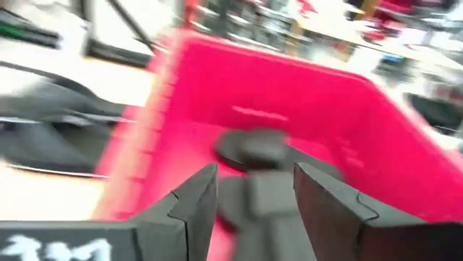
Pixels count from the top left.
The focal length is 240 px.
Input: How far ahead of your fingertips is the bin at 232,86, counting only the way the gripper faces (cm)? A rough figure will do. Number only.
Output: 42
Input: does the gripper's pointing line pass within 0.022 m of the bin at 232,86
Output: no
